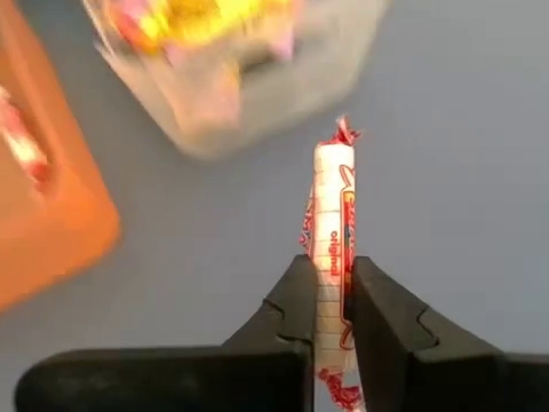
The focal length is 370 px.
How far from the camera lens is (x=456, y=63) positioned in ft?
0.752

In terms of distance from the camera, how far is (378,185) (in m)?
0.201

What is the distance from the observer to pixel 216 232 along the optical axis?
0.650ft

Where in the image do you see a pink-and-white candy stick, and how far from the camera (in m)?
(334, 199), 0.106 m

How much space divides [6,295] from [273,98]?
15.9 cm

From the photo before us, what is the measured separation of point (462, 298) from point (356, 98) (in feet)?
0.422

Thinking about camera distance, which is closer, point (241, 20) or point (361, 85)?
point (241, 20)

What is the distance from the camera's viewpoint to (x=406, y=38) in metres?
0.239

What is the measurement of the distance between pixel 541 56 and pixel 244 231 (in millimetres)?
223

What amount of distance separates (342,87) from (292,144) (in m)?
0.049

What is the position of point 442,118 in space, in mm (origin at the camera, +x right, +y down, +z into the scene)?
(101, -53, 215)

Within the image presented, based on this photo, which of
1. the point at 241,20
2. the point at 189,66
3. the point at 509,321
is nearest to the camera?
the point at 189,66

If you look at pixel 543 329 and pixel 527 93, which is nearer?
pixel 543 329

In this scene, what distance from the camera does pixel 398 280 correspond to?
182mm

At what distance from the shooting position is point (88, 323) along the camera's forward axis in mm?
186

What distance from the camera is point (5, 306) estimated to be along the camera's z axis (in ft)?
0.625

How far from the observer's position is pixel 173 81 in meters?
0.156

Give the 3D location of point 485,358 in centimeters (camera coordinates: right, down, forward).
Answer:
(2.3, 1.7, 3.8)
